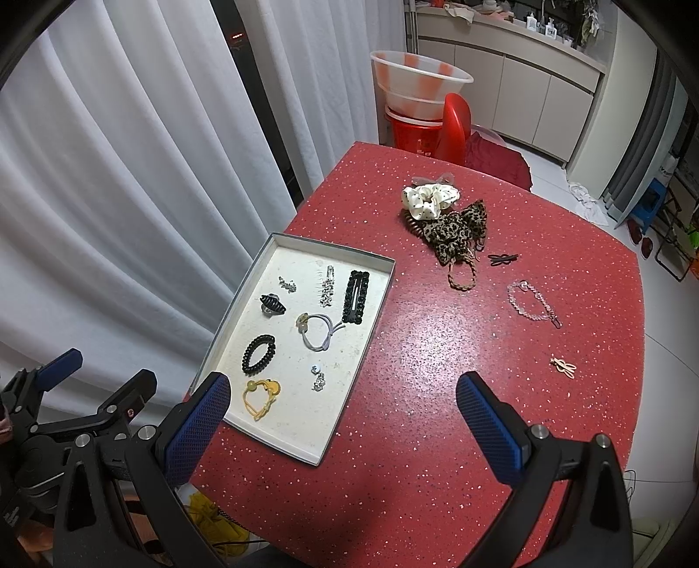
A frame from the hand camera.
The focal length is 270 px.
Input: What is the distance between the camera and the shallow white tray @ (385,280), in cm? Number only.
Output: 38.8
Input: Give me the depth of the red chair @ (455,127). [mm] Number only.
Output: 660
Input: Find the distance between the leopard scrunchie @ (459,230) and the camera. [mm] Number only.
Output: 372
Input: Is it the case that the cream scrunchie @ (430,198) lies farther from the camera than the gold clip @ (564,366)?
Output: yes
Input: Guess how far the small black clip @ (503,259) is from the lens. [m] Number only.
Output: 0.372
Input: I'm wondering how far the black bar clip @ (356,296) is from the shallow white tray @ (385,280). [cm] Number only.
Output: 5.0
